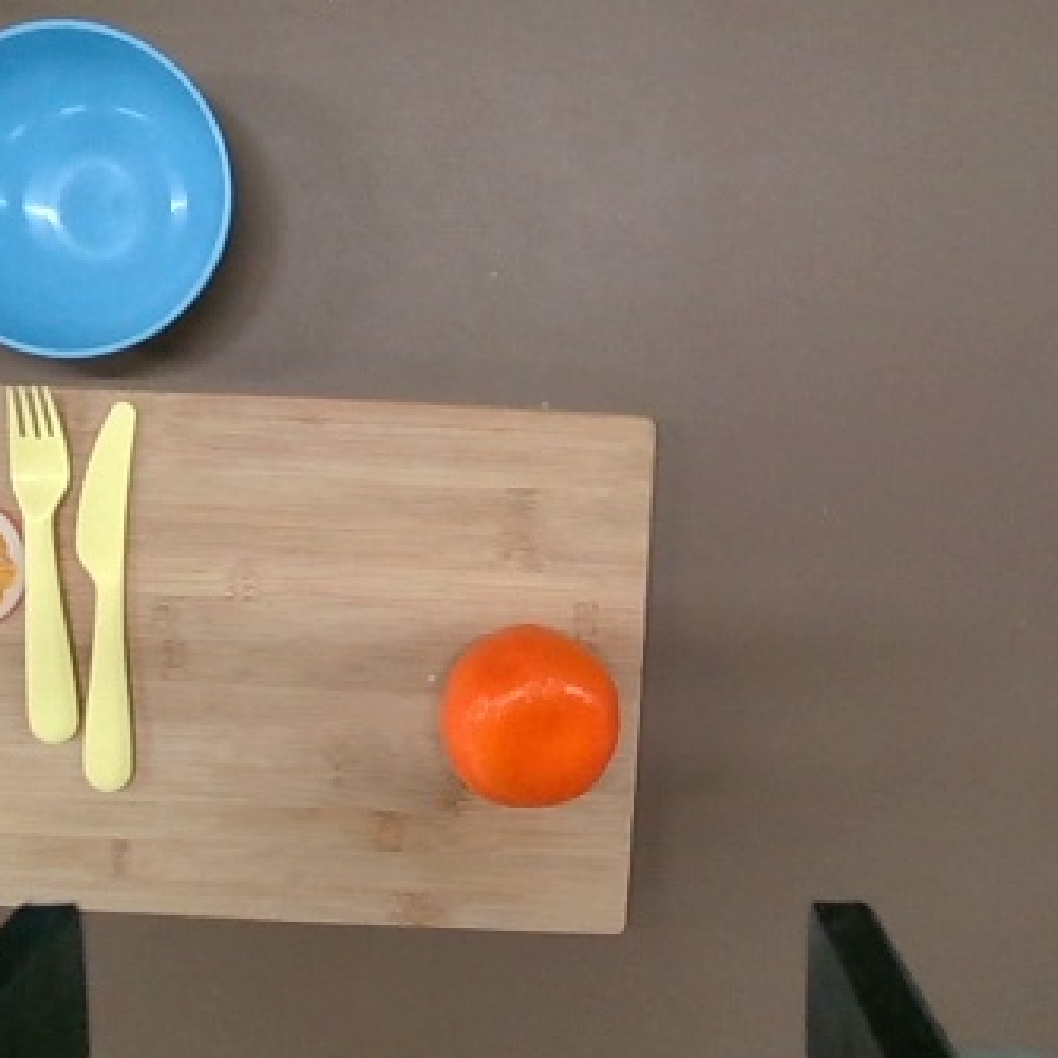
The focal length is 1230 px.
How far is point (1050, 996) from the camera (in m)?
0.582
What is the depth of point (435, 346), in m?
0.553
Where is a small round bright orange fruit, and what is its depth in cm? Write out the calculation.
Pixel: (533, 707)
Endpoints: (530, 625), (530, 806)
Size in the image = 806 - 625 = 181 px
True size ≈ 7.3 cm
Distance = focal length × true size / size in the image = 1230 × 7.3 / 181 = 49.6 cm
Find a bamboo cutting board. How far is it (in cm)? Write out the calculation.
Pixel: (321, 546)
Endpoints: (264, 916), (292, 400)
Size in the image = √((292 - 264)² + (916 - 400)²) = 517 px
True size ≈ 23.7 cm
Distance = focal length × true size / size in the image = 1230 × 23.7 / 517 = 56.4 cm
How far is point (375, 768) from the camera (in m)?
0.556
